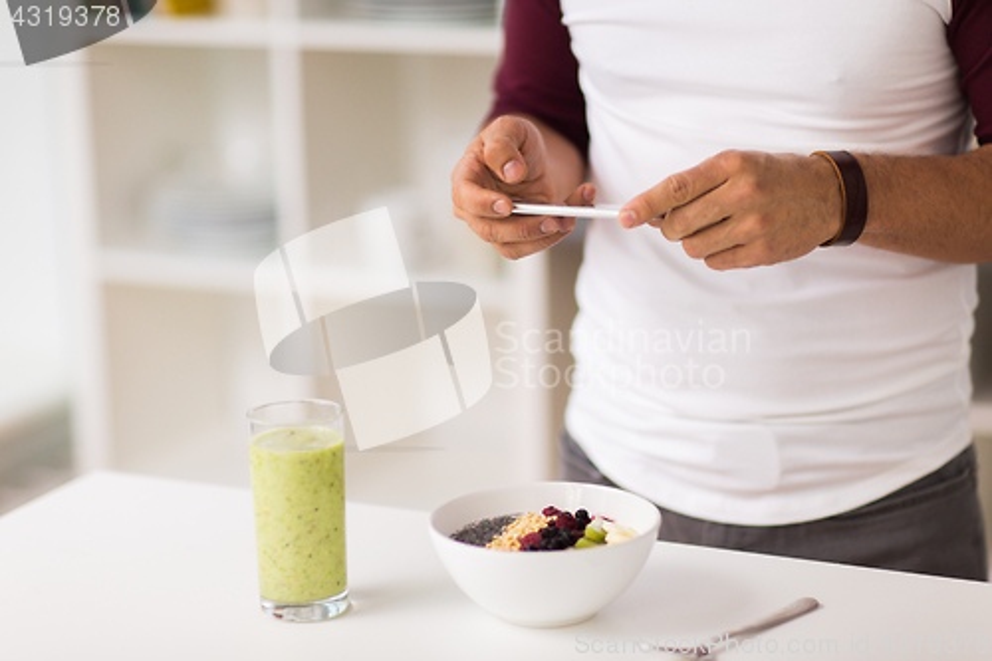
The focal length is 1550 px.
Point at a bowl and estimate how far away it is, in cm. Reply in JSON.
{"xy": [544, 570], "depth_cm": 105.4}
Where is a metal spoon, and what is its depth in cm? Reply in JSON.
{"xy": [748, 630], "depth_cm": 110.0}
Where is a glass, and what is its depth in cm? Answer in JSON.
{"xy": [300, 509], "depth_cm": 111.6}
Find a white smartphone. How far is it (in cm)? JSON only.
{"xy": [566, 211], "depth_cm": 119.4}
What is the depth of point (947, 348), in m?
1.42
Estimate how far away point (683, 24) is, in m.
1.41
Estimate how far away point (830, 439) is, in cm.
141.6
